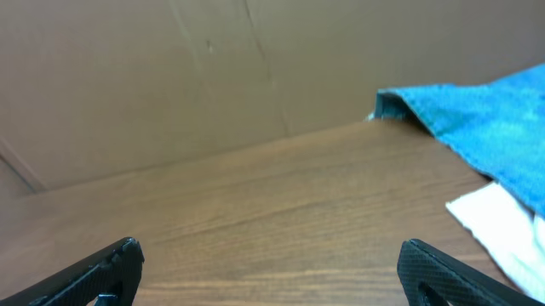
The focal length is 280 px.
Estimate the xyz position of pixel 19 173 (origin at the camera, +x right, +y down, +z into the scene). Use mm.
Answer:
(-775, 68, 845)

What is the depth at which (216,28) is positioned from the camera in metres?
0.55

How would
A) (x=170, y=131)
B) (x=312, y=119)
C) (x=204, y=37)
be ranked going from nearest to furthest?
(x=204, y=37) < (x=312, y=119) < (x=170, y=131)

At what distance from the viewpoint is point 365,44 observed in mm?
526

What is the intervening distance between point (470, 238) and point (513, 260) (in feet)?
0.13

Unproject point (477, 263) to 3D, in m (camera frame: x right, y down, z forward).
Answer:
(0.191, 0.103, 0.252)

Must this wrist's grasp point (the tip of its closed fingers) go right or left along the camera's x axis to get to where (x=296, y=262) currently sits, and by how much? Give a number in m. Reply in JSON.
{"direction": "right", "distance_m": 0.031}

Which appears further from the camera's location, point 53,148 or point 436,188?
point 53,148

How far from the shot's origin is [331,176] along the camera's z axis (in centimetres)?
45.1

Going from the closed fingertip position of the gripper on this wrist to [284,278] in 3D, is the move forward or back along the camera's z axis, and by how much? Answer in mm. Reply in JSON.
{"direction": "forward", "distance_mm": 210}

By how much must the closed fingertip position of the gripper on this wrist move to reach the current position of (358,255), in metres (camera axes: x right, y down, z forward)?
(0.096, 0.079, 0.206)

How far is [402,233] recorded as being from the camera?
30.7 centimetres

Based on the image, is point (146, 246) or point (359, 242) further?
point (146, 246)

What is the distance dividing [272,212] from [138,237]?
0.24 metres

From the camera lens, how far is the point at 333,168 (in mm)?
467

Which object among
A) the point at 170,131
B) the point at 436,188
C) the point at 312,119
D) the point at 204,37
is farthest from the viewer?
the point at 170,131

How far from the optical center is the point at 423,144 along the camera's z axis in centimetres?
44.7

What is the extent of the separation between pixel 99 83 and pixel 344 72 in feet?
1.84

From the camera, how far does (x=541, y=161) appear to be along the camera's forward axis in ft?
0.99

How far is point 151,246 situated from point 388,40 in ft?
1.81

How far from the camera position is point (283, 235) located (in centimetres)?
36.3

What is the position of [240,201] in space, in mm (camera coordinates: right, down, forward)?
(-50, 85, 467)

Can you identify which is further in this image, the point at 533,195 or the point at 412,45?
the point at 412,45

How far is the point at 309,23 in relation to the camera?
0.52 meters

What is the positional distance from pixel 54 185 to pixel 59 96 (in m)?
0.32

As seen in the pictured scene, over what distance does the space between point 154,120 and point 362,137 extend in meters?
0.48

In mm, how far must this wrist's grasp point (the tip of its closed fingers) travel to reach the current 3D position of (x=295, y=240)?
268
